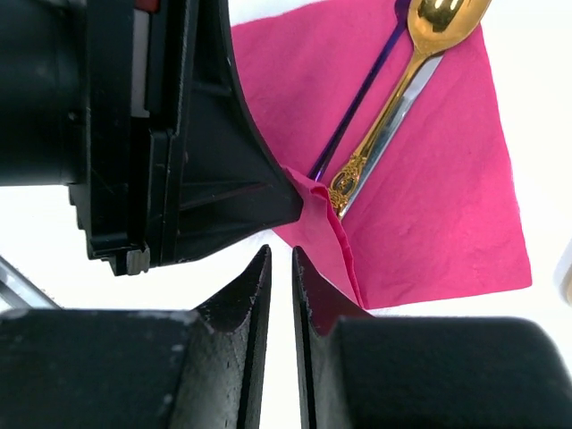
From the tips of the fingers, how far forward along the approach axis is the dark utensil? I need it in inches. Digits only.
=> 4.2
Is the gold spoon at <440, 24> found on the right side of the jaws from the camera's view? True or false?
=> true
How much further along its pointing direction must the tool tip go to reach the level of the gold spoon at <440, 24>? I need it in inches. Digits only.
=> 5.0
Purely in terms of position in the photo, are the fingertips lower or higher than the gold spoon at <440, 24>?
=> lower
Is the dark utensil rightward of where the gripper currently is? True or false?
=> true
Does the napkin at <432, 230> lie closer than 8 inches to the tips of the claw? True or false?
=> true
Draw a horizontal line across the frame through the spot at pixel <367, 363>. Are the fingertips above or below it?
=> above
